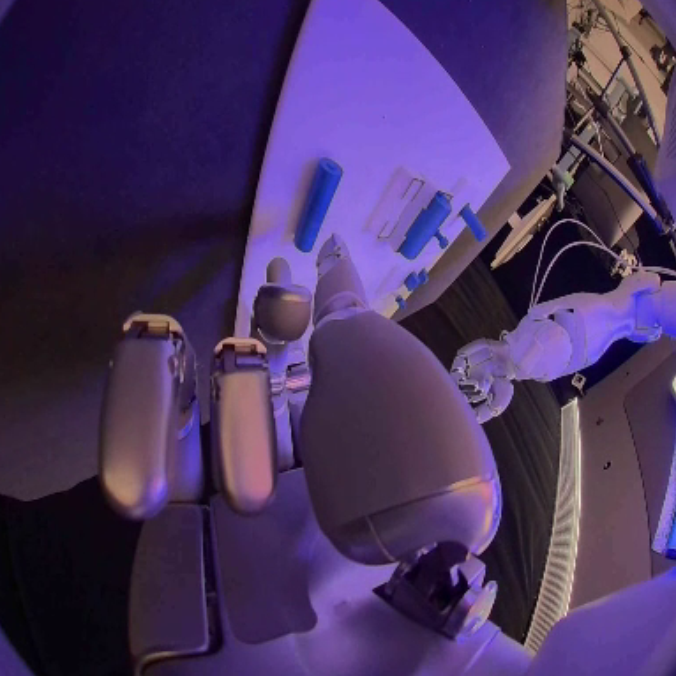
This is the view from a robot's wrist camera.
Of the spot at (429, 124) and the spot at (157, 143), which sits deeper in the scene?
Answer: spot at (429, 124)
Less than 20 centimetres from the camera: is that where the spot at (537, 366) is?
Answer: No.
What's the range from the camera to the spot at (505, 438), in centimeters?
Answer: 137.8
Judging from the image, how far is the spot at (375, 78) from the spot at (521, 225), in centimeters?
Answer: 172.8
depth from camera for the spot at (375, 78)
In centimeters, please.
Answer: 9.2
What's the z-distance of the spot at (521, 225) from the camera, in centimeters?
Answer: 123.2
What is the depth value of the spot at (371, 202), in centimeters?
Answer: 17.2
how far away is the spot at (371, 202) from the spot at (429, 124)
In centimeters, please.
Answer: 6.6
